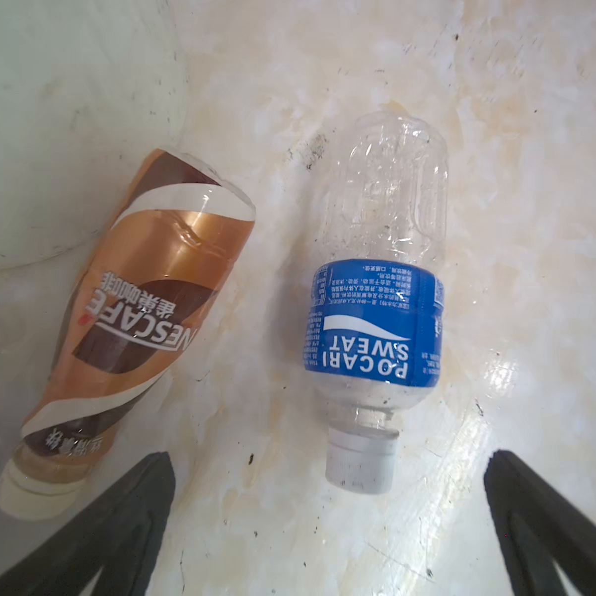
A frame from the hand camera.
Quick sanity check: is the cap seen at (360, 467) closer than 10 cm to the end effector tips? (Y/N)
Answer:
Y
Figure out whether the Pocari bottle seen at (381, 288) lies left or right of the hand. Answer in a sentence.
Answer:
With the gripper as reference, the Pocari bottle seen at (381, 288) sits to the right.
Does the extended centerline of the gripper come within 0.9 cm of the blue label seen at (371, 335)? (Y/N)
Answer:
N
how far forward must the claw go to be level with the blue label seen at (371, 335)
(Unit: centimeters) No need to be exact. Answer in a sentence.
Answer:
The forward distance from the fingertips along the gripper's pointing direction to the blue label seen at (371, 335) is 5 cm.
Distance the end effector must still advance to draw level with the Pocari bottle seen at (381, 288) in centimeters? No need to be exact. Answer in a sentence.
Answer:
The axial distance from the jaws to the Pocari bottle seen at (381, 288) is 6 cm.
